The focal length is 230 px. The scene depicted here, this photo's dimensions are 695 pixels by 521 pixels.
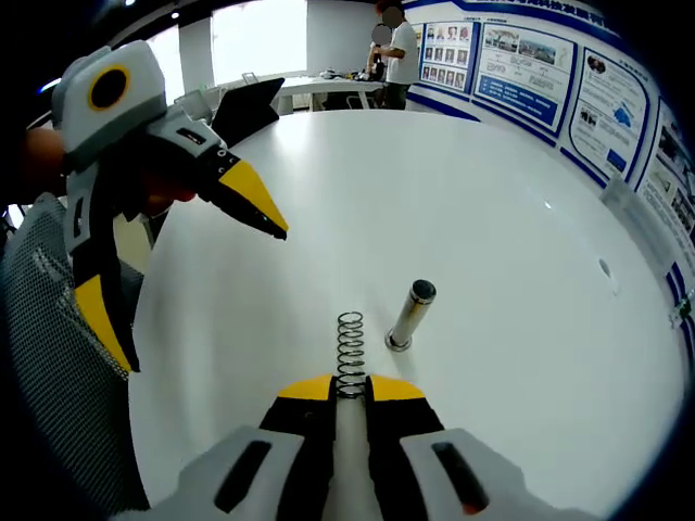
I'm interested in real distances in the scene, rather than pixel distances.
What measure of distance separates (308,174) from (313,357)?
227 mm

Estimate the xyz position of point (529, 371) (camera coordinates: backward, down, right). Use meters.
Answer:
(-0.118, 0.077, 0.131)

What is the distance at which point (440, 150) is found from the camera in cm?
36.0

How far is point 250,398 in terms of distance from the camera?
110 millimetres

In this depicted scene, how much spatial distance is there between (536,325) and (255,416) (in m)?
0.218

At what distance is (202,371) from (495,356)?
199 mm

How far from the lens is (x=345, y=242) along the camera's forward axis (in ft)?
0.635

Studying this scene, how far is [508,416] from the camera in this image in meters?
0.100

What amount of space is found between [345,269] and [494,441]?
0.165m

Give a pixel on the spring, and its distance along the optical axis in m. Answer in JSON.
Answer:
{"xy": [351, 348], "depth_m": 0.135}

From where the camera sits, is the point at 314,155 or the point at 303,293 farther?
the point at 314,155

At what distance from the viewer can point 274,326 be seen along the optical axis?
0.142 m

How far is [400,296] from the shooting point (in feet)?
0.525

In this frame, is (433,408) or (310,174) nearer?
(433,408)

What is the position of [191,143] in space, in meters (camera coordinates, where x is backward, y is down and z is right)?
(-0.093, -0.071, -0.091)

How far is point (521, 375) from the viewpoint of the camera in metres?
0.118

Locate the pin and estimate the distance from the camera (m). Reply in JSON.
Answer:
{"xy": [411, 316], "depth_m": 0.101}

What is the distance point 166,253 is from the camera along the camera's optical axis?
7.13 inches

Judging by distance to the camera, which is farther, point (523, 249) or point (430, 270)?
point (523, 249)
